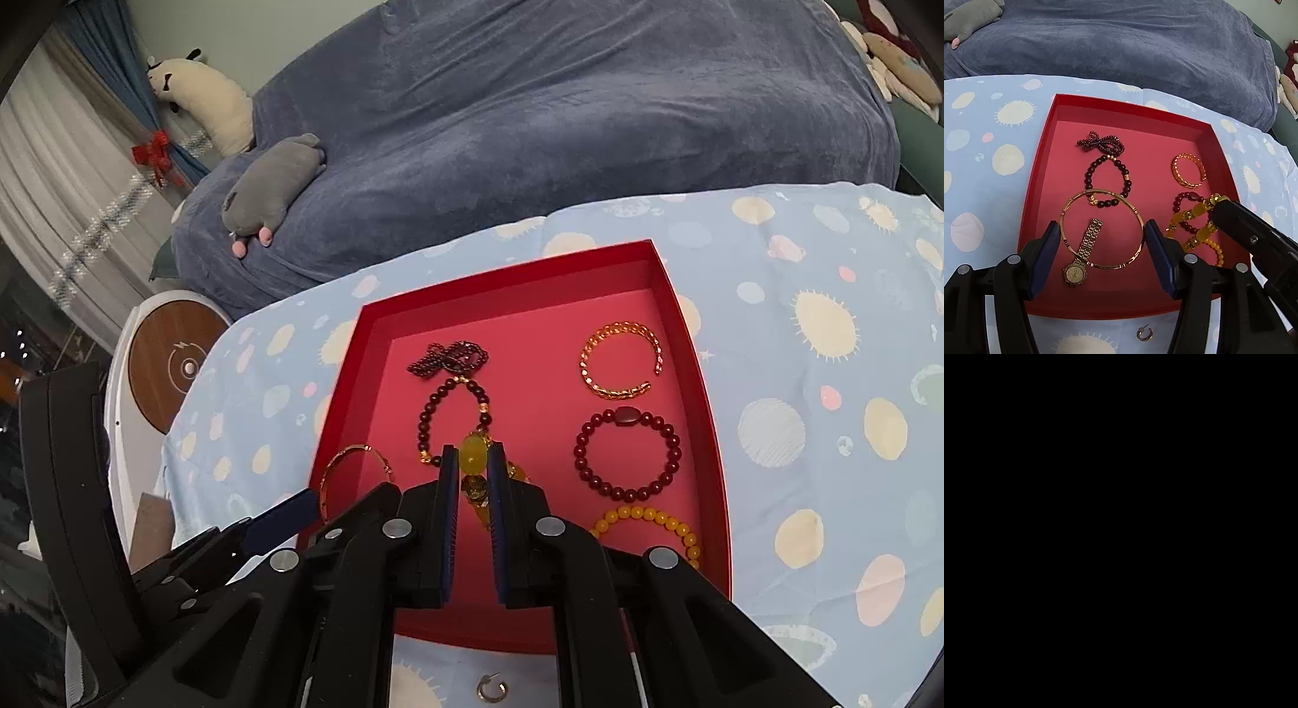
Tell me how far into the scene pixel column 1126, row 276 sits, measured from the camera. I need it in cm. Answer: About 17.1 centimeters.
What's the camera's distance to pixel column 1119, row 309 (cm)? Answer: About 15.1 centimeters.
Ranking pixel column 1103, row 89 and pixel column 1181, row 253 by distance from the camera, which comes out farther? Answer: Pixel column 1103, row 89.
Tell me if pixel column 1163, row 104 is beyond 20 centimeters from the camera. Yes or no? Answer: Yes.
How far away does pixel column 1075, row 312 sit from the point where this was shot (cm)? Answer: About 13.8 centimeters.
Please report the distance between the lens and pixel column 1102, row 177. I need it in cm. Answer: About 22.2 centimeters.
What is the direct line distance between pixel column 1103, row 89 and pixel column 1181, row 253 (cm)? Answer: About 32.0 centimeters.
